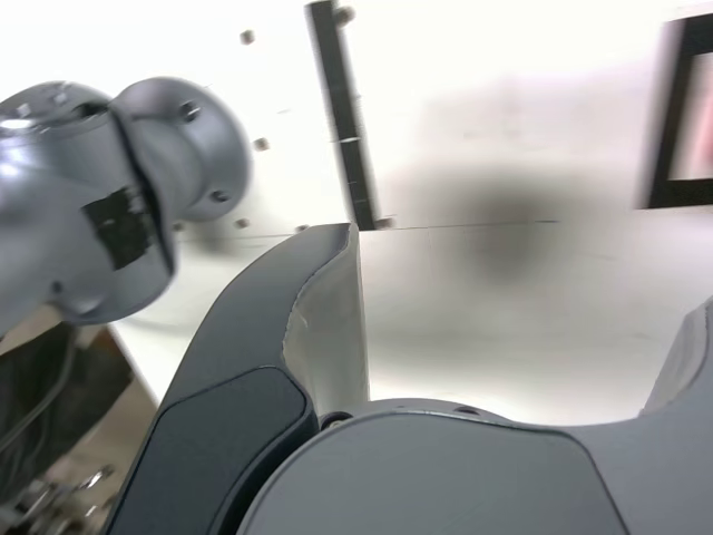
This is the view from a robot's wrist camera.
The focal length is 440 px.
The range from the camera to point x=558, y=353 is 35 centimeters.
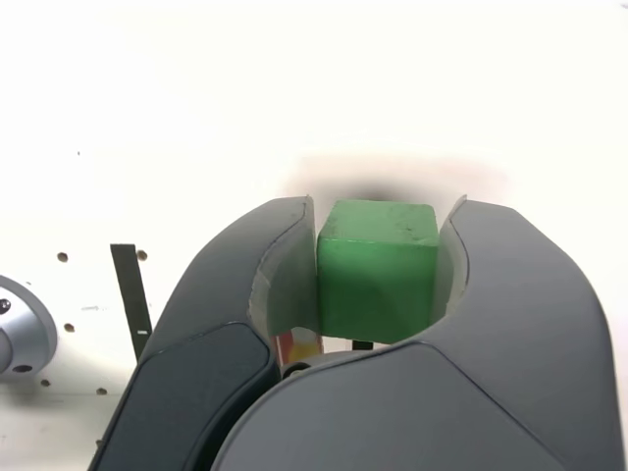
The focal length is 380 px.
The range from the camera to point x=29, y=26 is 24 centimeters.
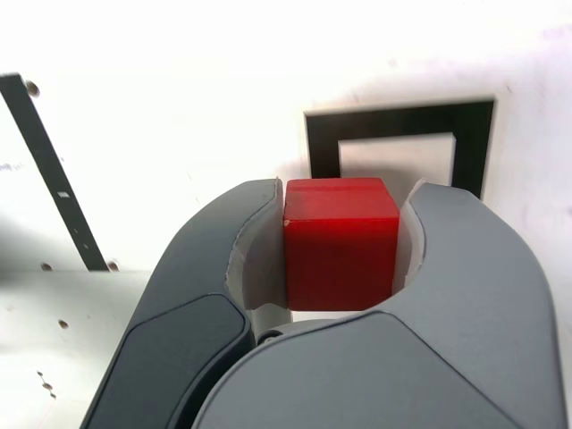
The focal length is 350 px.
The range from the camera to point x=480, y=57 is 17 centimeters.
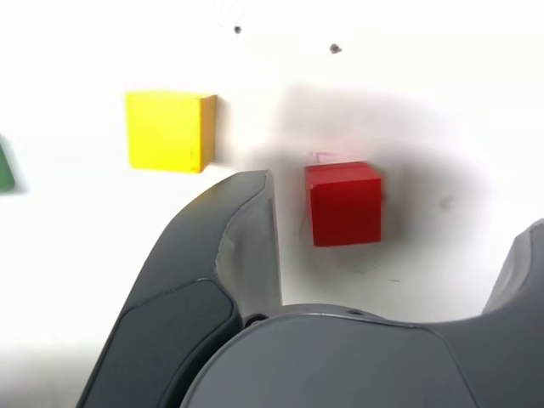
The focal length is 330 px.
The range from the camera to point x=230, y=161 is 22 centimeters.
